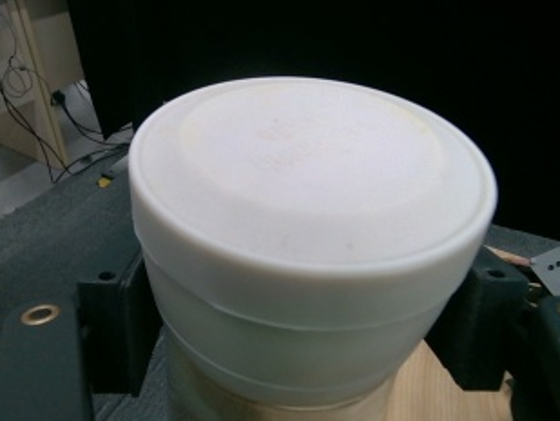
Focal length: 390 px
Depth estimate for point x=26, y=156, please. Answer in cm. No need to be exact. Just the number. 168
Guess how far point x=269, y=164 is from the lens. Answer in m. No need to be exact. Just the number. 0.07
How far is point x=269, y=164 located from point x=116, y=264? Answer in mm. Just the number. 35
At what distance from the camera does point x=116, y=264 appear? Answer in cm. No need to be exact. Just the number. 7
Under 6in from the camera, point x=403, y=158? Yep.
